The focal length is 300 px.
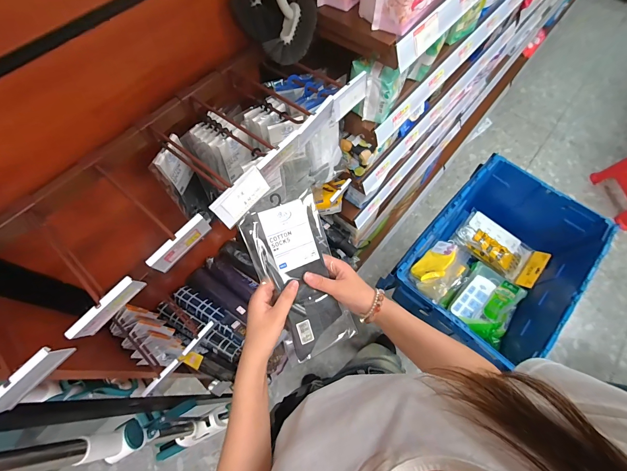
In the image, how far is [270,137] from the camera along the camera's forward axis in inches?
20.15

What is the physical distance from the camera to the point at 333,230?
3.100ft

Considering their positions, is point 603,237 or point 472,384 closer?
point 472,384

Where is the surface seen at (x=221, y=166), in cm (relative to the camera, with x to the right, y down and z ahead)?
(-16.2, -12.2, 52.2)

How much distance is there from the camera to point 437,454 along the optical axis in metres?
0.230

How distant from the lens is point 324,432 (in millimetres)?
316

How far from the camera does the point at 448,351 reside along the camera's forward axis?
0.425m

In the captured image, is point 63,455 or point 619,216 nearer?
point 63,455

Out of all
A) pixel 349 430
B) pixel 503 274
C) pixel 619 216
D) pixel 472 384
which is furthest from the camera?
pixel 619 216

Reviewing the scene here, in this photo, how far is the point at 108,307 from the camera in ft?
1.088

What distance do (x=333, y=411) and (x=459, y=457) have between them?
0.156 metres

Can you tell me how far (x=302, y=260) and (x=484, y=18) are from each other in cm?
74.7

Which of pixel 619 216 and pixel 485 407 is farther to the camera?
pixel 619 216

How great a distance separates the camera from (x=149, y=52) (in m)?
0.469

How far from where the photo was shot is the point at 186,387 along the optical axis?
134.6 centimetres

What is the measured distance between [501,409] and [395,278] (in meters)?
0.632

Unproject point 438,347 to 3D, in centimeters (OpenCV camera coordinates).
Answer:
(17.9, 16.1, 42.9)

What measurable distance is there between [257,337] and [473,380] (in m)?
0.256

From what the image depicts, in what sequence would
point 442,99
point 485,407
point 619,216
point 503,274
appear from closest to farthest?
point 485,407 < point 442,99 < point 503,274 < point 619,216

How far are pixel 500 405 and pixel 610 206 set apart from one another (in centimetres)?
218.0

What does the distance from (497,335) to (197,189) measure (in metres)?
0.960

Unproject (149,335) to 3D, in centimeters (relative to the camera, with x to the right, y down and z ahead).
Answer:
(-35.0, 21.4, 63.8)

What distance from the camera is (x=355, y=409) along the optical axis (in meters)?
0.334
